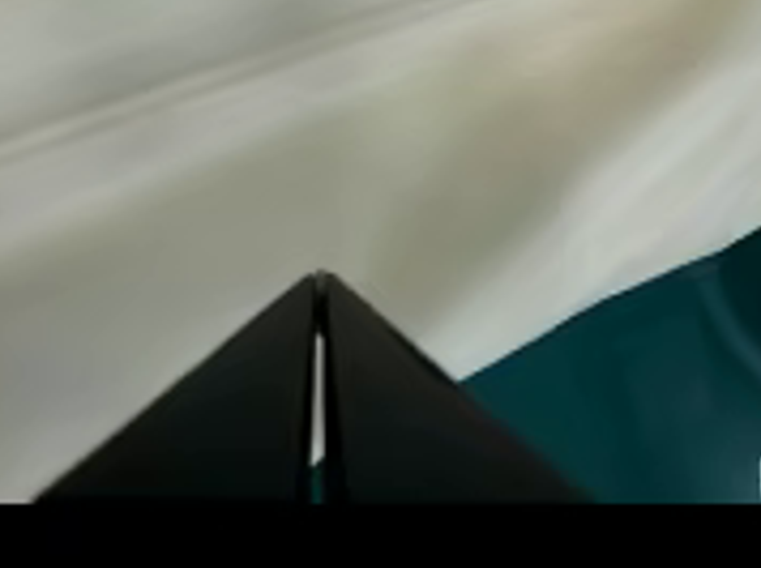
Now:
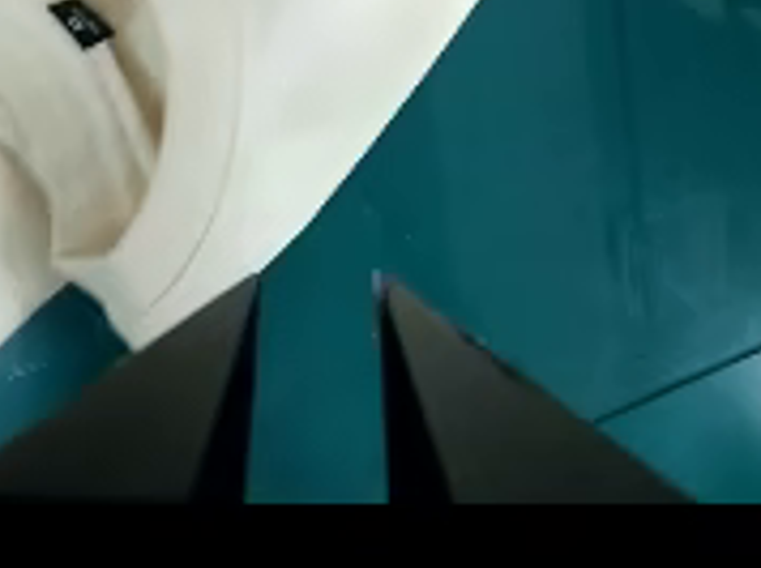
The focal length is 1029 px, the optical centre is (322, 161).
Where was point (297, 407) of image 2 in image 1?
out of view
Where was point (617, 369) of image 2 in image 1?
out of view
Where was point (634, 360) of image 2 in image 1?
out of view
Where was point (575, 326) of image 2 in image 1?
out of view
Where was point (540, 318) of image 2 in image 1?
out of view
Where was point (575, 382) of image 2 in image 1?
out of view
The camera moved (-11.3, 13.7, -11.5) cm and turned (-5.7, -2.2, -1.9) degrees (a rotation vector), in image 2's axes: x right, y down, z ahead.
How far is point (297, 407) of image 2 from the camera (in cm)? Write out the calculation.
In image 1: out of view, so can't triangulate
Depth by eye ~ 39.6 cm
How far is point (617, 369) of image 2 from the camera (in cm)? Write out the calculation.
In image 1: out of view, so can't triangulate
Depth by eye ~ 44.4 cm
